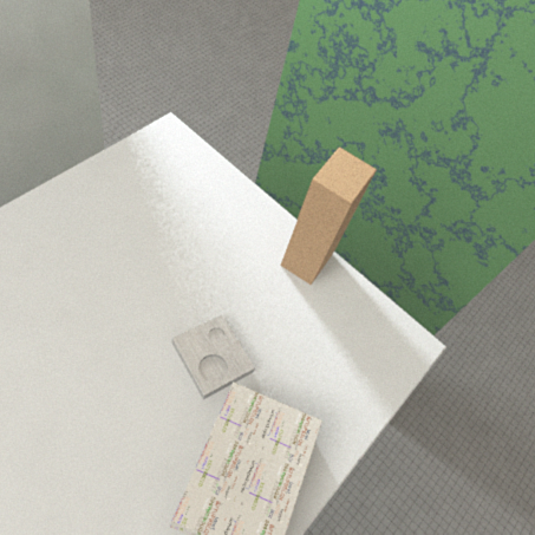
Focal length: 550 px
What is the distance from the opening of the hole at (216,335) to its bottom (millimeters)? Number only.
4
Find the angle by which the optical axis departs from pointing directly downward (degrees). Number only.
32
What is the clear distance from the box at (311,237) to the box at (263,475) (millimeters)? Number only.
176
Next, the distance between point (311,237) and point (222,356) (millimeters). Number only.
168
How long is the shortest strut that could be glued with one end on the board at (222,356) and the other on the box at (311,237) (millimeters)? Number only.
110
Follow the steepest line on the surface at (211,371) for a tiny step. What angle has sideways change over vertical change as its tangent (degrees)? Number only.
90
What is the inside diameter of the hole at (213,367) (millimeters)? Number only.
32
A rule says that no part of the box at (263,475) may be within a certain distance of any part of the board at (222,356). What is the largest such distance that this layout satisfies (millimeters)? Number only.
10
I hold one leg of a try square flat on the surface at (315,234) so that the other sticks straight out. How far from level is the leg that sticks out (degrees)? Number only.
0
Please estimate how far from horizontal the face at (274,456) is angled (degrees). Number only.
0
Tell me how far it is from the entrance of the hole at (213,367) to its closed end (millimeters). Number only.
7
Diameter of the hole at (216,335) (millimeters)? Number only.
19
